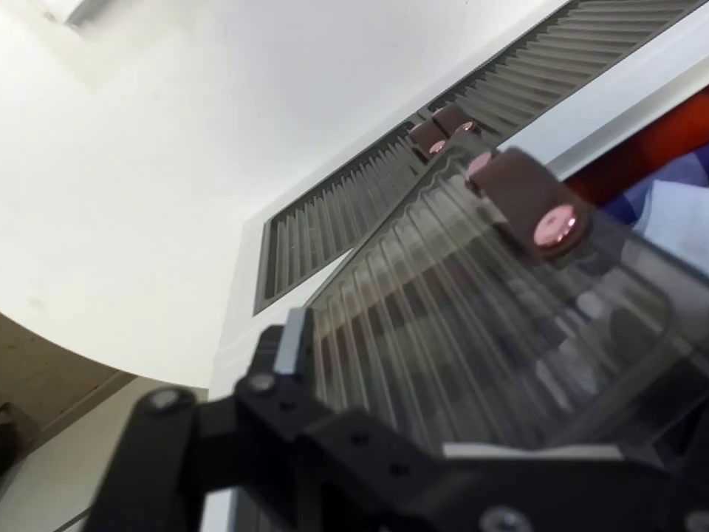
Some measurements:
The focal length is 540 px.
viewer distance to the counter at (x=105, y=185) = 63.2 centimetres
depth to the spot at (x=17, y=118) = 59.3 centimetres
the spot at (x=625, y=193) to the counter at (x=105, y=185) straight line = 54.8 centimetres
camera-to-spot at (x=352, y=225) distance = 45.2 centimetres
distance from camera to the spot at (x=124, y=404) = 156.8 centimetres
closer to viewer the spot at (x=93, y=471) vs the spot at (x=602, y=182) = The spot at (x=602, y=182)
the spot at (x=324, y=167) camera range = 63.8 centimetres
point-to-point distance the spot at (x=124, y=404)–the spot at (x=602, y=182) = 154.4 centimetres
